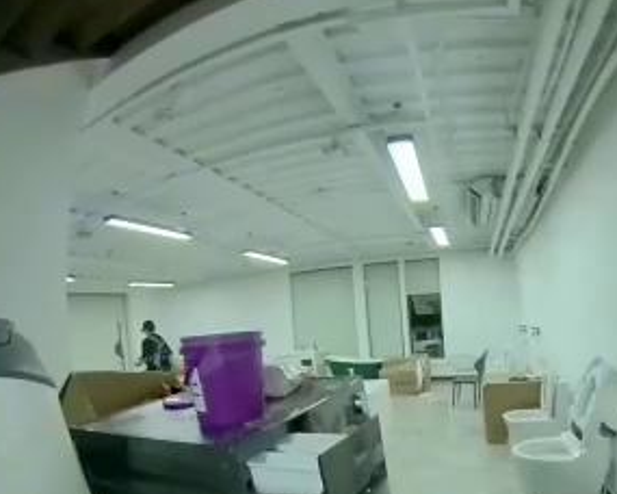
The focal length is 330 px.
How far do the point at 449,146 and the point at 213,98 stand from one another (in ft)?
6.272

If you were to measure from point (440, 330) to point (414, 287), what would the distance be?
0.800 metres

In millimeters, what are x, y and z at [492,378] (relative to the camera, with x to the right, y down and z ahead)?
(1839, 1313, 2826)

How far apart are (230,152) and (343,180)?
1.193m

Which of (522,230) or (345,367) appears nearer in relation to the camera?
(522,230)

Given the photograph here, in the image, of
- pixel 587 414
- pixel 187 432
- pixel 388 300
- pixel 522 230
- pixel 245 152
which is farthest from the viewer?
pixel 388 300

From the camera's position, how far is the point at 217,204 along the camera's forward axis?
4.311 meters

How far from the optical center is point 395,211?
445.9 centimetres

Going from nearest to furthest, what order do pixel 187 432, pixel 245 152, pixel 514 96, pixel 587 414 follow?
1. pixel 187 432
2. pixel 587 414
3. pixel 514 96
4. pixel 245 152

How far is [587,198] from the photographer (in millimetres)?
1790

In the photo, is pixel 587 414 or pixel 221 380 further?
pixel 587 414

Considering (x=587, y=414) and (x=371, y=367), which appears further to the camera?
(x=371, y=367)

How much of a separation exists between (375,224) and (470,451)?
3501 mm

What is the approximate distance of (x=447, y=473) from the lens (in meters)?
2.048

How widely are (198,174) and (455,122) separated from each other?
7.976 ft

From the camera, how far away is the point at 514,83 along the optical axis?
6.472 ft

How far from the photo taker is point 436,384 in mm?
4602

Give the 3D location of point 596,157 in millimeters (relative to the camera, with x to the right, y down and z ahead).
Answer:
(1730, -743, 1637)

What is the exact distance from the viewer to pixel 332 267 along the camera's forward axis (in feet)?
18.139

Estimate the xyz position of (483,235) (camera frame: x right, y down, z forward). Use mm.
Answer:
(2517, -298, 4511)

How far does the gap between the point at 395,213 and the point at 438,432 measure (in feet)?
9.624

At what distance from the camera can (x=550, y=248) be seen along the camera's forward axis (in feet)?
8.889

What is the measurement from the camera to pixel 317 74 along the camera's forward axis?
1979 mm
